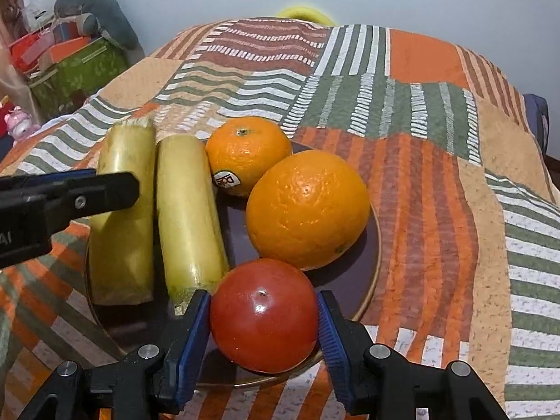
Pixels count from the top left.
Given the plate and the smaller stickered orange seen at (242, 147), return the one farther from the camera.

the smaller stickered orange

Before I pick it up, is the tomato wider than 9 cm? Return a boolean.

false

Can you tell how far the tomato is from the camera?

9.6 cm

